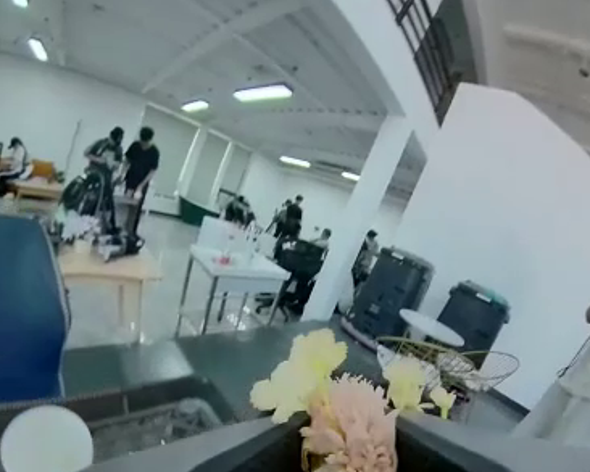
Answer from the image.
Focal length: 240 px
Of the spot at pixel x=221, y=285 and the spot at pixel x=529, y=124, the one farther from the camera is the spot at pixel x=529, y=124.
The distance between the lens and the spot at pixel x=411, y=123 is 8.1 ft.
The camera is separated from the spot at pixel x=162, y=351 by 4.3 ft.
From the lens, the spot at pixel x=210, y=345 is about 5.1 ft away.
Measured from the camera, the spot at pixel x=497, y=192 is 7.8 ft away.
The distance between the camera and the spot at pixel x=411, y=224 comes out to 9.9 ft.
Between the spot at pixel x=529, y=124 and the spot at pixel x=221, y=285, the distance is 12.8 ft.
